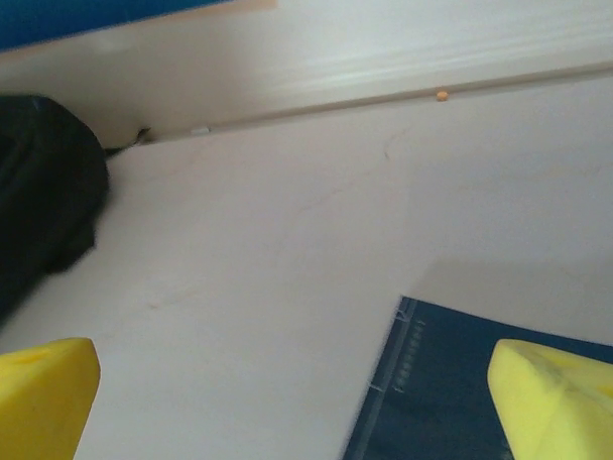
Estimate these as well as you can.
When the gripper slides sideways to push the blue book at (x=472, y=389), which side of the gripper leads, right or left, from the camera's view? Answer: right
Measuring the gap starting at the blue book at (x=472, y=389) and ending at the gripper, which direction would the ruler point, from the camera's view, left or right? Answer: left
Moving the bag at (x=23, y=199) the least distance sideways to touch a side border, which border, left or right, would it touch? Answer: left
